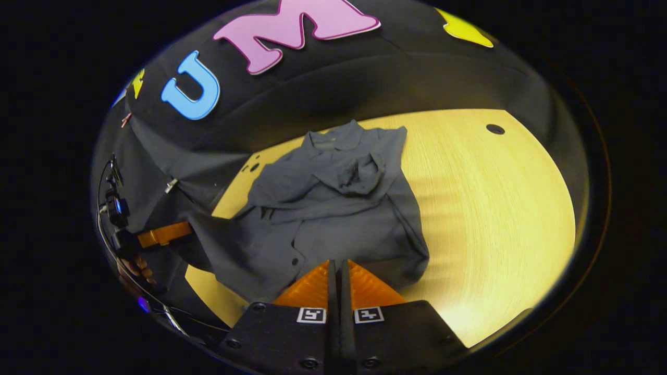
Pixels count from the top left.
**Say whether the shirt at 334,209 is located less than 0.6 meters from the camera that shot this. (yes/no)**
yes

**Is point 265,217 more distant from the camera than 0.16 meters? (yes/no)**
yes

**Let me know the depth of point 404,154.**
0.323 meters

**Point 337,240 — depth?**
0.250 meters

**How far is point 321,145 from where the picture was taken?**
0.487 meters

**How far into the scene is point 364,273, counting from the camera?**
0.111 meters

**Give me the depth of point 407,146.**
0.337 meters

